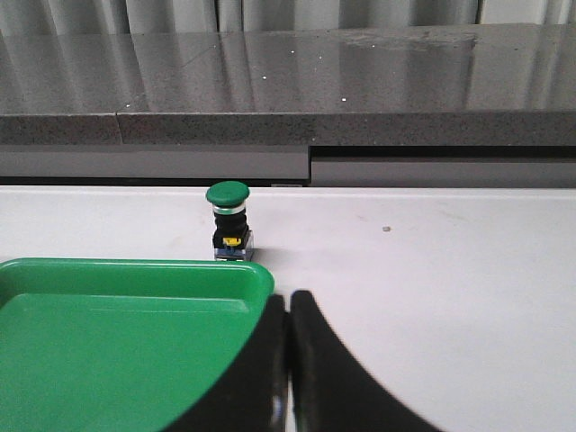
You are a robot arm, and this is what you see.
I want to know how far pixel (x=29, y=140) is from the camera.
545 mm
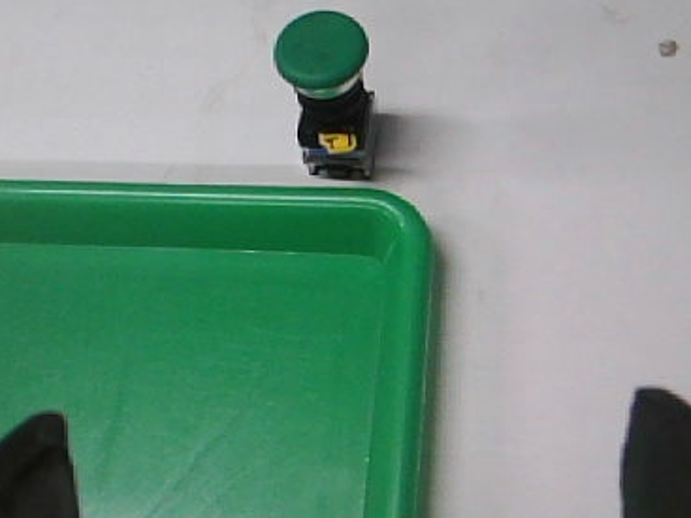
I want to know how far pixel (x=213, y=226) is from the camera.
405 mm
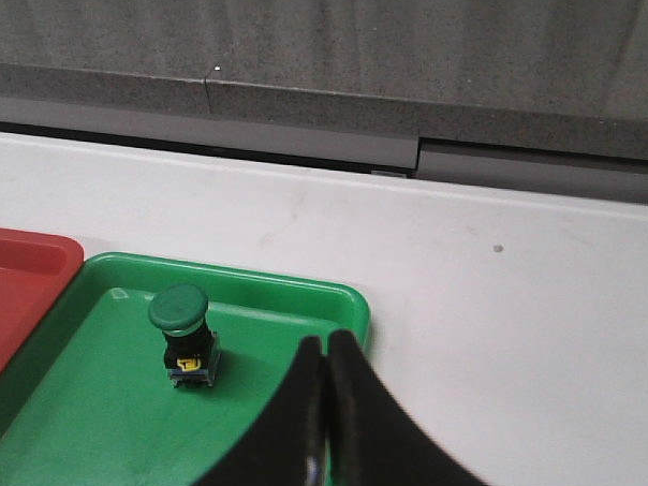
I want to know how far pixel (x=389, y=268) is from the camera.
479 mm
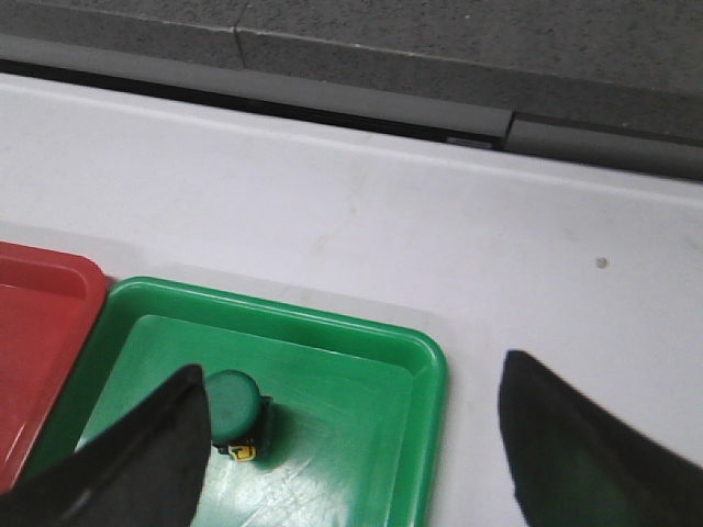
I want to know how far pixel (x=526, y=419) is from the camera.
97 mm
